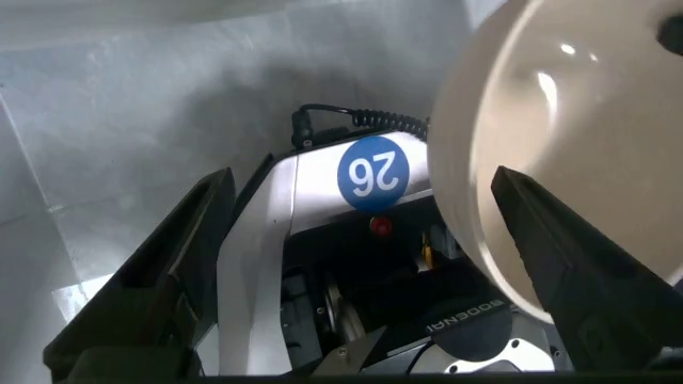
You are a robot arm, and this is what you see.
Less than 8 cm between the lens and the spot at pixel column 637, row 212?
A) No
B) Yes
A) No
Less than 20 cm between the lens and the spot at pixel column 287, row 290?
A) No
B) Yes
A) No
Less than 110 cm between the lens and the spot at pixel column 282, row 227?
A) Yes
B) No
A) Yes
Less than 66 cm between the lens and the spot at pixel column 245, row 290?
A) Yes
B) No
A) Yes
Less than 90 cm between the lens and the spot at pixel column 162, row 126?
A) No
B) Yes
B) Yes
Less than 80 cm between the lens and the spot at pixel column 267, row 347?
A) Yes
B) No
A) Yes
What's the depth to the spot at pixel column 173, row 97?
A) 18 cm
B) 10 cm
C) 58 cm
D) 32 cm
C) 58 cm
